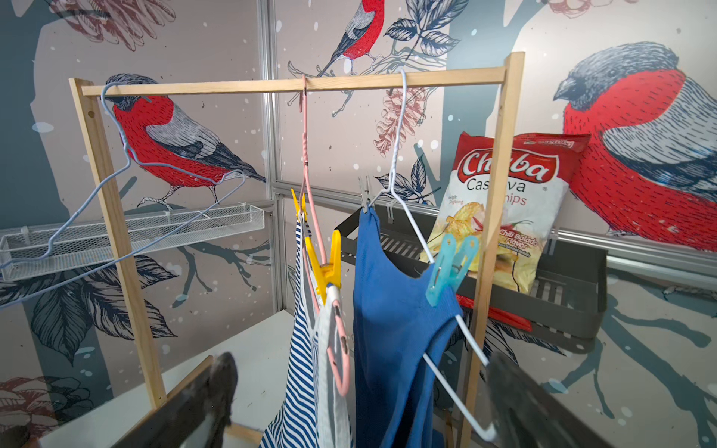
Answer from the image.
If this image were projected onto a thin translucent screen, which side of the yellow clothespin located at (327, 274) would the teal clothespin located at (452, 266) seem to be on, right or left, to someone standing behind the screen? Left
An arrow drawn on the photo from the yellow clothespin located at (327, 274) to the teal clothespin located at (452, 266) points which way horizontally, left or right? Right
